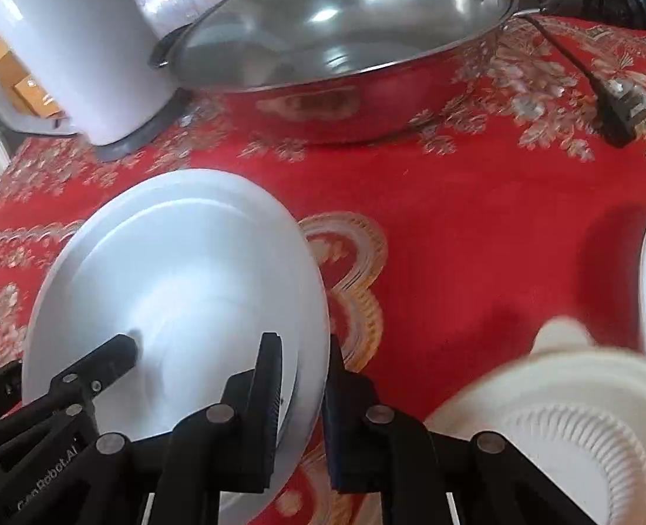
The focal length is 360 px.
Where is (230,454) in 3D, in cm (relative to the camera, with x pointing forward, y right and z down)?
(7.1, -2.0, 4.3)

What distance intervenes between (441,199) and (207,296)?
140 millimetres

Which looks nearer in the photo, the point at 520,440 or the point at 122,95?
the point at 520,440

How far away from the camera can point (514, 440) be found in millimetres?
120

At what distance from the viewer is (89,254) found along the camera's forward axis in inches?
6.06

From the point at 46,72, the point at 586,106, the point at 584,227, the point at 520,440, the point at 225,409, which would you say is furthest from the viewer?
the point at 46,72

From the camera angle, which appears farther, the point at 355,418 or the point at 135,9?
the point at 135,9

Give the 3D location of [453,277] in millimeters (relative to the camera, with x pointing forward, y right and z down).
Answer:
(177, 67, 8)

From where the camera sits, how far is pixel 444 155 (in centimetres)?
21.7

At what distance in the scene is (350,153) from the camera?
9.38 inches

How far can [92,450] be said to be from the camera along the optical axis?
0.06 meters

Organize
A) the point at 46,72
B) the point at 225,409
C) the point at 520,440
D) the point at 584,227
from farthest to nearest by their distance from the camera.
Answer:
1. the point at 46,72
2. the point at 584,227
3. the point at 520,440
4. the point at 225,409

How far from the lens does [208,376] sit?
0.522ft

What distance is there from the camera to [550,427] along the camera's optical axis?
4.58 inches

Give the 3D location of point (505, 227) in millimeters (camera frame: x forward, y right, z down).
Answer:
(182, 101, -19)

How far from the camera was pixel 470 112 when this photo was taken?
0.23 m

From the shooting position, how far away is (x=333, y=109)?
0.600 ft

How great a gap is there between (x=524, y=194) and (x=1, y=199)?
0.69m

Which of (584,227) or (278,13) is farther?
(278,13)

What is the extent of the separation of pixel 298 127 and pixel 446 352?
151 millimetres

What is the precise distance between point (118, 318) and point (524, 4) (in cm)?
31.8

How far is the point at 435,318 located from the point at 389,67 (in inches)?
4.77

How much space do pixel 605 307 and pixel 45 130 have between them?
1.630 ft
